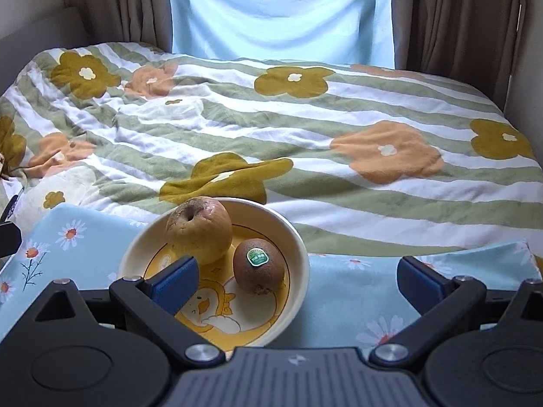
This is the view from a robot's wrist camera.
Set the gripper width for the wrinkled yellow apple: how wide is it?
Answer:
approximately 6.7cm
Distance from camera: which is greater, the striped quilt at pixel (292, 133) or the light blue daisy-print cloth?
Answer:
the striped quilt
